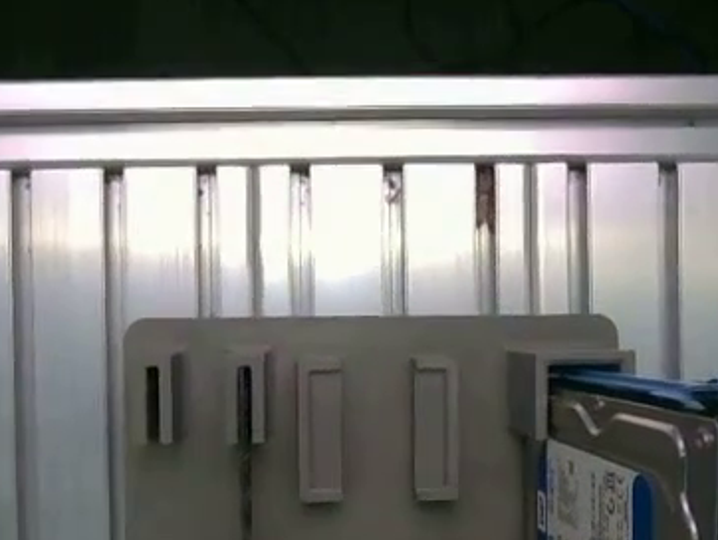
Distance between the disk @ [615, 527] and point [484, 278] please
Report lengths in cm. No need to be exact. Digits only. 14
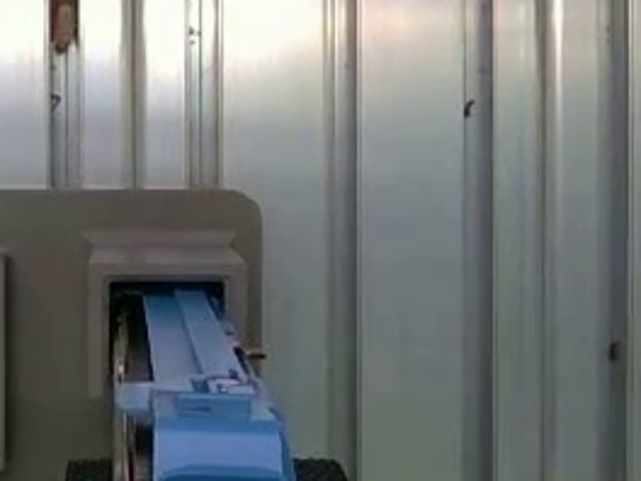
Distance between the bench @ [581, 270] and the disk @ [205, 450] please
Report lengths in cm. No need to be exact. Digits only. 20
